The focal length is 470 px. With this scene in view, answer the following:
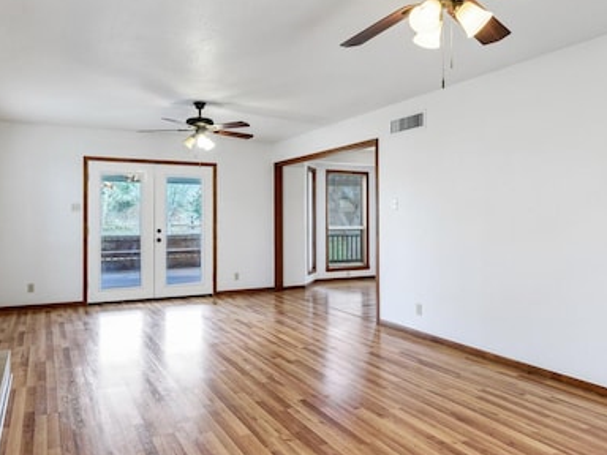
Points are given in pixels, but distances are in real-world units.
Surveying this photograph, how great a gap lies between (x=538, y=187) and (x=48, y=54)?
13.6 ft

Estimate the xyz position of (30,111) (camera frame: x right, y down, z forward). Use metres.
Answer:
(-3.39, -1.45, 5.65)

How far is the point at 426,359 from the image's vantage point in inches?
176

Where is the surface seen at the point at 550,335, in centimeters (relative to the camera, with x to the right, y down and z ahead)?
(200, 86, 395)

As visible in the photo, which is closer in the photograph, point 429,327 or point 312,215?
point 429,327

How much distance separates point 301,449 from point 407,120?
3.75 m

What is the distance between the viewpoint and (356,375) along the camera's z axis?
4006mm

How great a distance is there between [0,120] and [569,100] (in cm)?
677

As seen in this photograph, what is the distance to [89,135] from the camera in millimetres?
6819

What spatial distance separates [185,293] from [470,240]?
475cm

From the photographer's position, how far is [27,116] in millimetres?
5923

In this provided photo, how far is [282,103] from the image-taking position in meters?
5.33

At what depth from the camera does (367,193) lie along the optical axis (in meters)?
9.92

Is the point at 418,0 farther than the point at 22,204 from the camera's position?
No

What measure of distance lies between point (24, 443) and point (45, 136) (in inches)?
197

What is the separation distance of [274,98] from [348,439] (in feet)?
11.6

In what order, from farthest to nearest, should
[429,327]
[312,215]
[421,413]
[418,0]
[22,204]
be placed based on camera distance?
[312,215] > [22,204] > [429,327] > [421,413] > [418,0]

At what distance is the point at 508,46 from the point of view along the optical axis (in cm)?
364

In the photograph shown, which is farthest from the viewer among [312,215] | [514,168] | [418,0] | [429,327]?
[312,215]

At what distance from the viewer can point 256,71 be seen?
4.14 m

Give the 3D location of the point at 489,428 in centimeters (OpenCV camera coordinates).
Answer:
(114, 124, 304)

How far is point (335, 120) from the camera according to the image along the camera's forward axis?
645 cm

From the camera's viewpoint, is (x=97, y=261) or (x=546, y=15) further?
(x=97, y=261)
